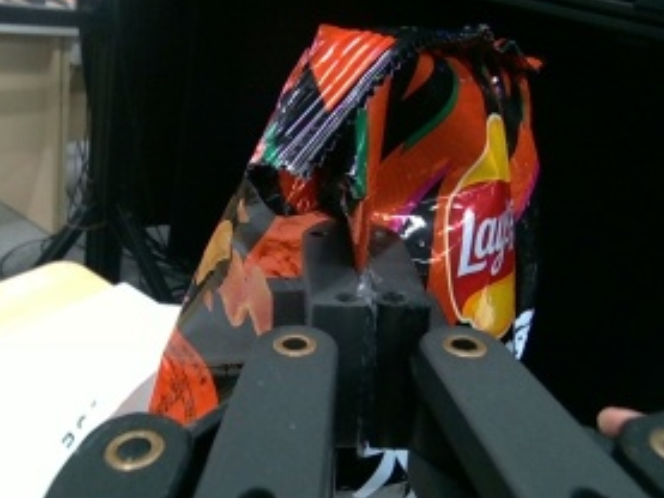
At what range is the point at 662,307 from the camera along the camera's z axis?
930 mm

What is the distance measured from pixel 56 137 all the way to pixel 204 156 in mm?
662

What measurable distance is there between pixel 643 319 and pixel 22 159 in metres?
1.888

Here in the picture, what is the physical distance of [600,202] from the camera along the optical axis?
92.9 centimetres

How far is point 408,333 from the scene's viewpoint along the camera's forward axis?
8.4 centimetres

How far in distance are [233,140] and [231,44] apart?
22.5 cm

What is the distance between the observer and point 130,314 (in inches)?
18.41

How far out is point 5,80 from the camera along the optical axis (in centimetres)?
145.9

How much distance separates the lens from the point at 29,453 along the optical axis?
0.321 m

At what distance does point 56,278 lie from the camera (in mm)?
510

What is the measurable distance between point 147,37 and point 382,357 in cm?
140.8

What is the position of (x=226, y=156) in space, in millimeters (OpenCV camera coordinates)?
(-272, -237, 1323)

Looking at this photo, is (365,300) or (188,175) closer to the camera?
(365,300)

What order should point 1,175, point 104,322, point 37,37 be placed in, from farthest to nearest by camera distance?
1. point 1,175
2. point 37,37
3. point 104,322

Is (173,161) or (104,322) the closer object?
(104,322)

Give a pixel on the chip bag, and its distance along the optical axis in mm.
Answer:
(435,171), 148 mm

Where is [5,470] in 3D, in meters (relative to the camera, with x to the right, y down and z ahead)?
(-0.204, 0.139, 0.307)

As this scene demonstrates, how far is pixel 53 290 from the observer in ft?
1.609
